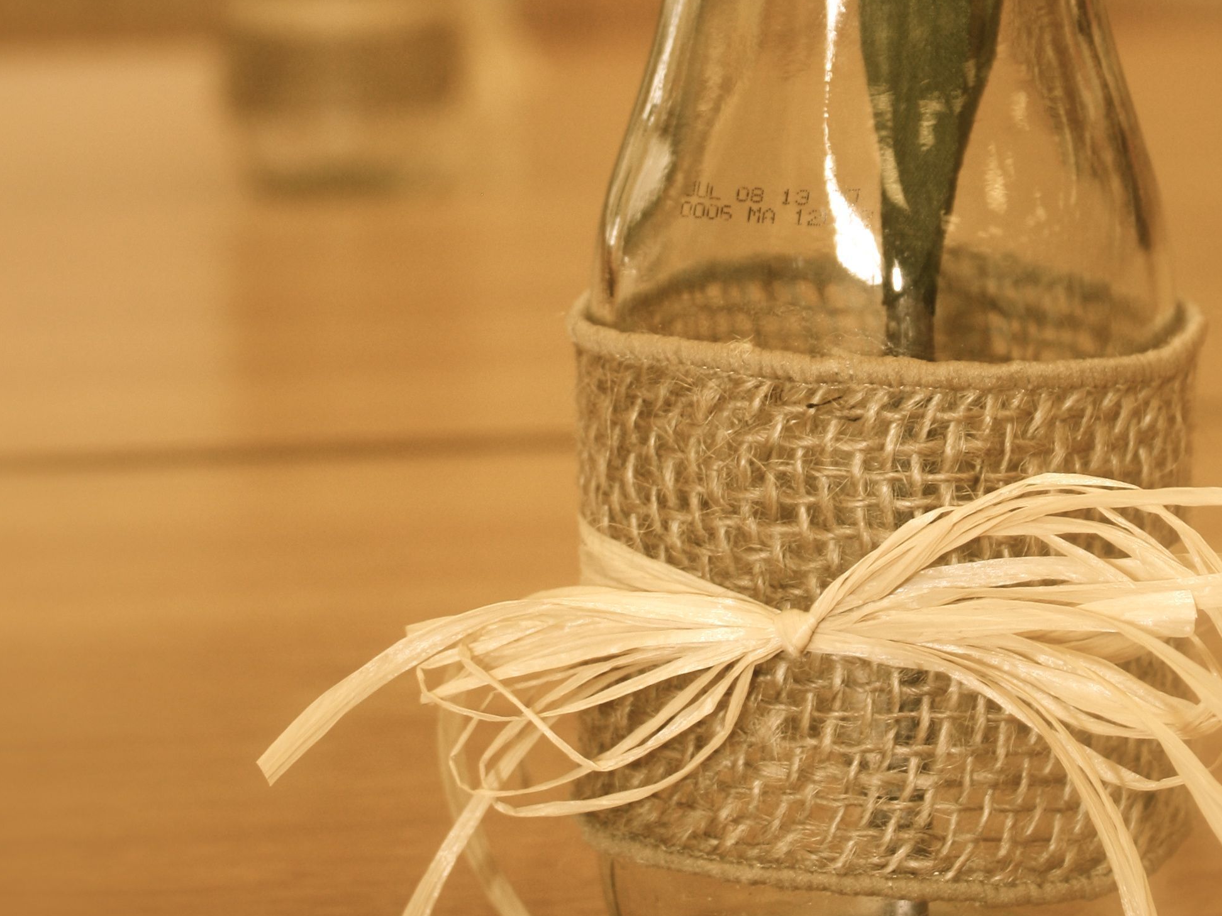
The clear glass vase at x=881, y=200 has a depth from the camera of 16.0 in.
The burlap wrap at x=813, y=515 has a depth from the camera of 15.9 in.
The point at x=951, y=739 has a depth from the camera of 15.9 in.
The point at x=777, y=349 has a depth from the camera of 16.1 in.
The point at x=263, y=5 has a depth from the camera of 37.9 in.
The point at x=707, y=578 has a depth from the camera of 16.1 in.
